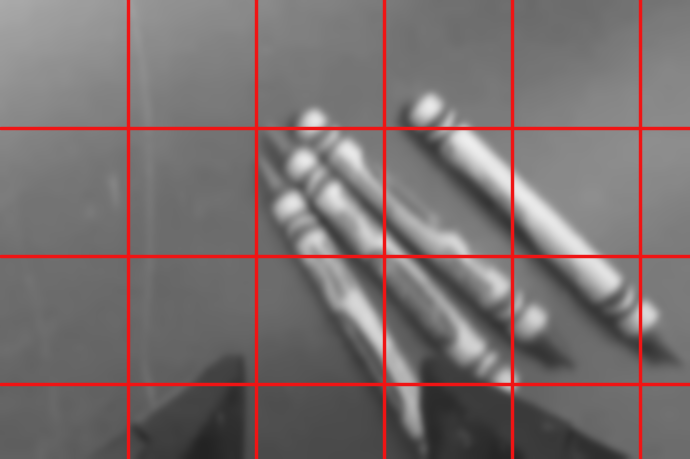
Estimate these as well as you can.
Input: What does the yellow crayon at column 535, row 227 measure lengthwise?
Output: 9.3 cm
